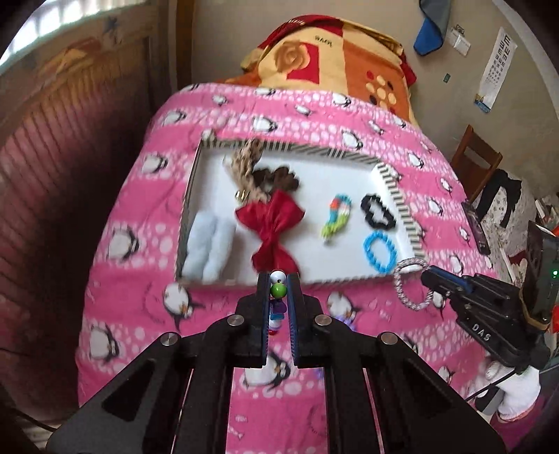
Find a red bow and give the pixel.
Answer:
[271, 227]

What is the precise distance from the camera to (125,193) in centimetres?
26.0

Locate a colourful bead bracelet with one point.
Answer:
[278, 289]

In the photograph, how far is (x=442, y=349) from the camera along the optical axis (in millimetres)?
223

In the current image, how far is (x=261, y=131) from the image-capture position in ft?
1.262

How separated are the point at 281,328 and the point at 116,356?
19.6 cm

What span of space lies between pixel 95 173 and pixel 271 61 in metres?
0.529

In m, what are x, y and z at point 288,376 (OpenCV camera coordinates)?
(0.012, 0.159, 0.192)

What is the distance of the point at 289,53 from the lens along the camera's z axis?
45.2cm

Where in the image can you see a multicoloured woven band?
(335, 218)

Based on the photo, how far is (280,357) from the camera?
202mm

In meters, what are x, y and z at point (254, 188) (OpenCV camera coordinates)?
(-0.029, -0.055, 0.287)

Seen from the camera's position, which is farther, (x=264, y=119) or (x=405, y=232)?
(x=264, y=119)

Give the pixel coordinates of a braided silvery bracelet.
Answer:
(407, 286)

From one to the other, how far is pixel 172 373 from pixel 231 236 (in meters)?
0.188

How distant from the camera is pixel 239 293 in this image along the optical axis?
23.2cm

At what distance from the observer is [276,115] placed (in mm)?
413

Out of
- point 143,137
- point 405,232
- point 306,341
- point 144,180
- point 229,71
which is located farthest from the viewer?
point 229,71

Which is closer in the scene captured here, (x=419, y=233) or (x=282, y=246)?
(x=282, y=246)

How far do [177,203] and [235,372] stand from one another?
0.224 meters

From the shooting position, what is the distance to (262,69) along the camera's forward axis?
491mm

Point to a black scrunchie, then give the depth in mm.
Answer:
(377, 211), 335 mm

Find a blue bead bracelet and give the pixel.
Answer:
(379, 251)
